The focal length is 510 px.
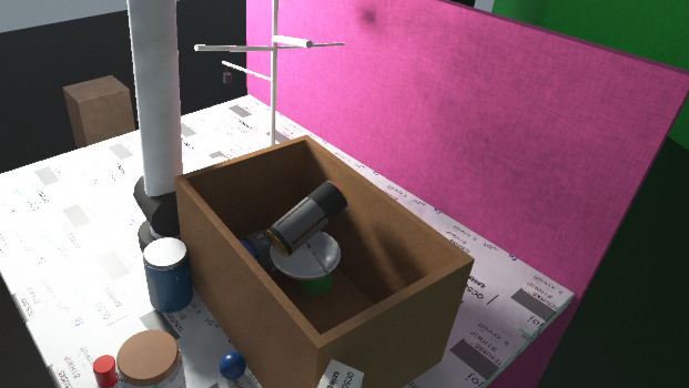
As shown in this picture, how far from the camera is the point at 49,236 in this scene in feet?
3.140

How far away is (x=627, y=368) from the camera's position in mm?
2052

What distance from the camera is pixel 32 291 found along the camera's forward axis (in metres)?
0.848

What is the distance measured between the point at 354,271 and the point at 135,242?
0.428m

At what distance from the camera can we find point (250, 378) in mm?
772

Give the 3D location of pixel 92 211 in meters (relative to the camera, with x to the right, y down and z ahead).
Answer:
(-0.529, 0.037, 1.030)

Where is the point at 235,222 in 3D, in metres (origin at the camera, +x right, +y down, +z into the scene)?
(-0.197, 0.051, 0.913)

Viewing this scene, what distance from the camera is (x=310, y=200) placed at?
79.9 centimetres

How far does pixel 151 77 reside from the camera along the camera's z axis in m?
0.748

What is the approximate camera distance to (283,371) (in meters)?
0.672

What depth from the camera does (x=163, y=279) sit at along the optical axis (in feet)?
2.611

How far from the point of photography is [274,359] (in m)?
0.684

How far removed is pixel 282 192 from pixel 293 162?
6.3 centimetres

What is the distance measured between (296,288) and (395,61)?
1.676 ft

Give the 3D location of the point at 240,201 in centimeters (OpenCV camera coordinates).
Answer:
(-18.4, 1.3, 89.3)

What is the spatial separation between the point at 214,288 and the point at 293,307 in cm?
24.0
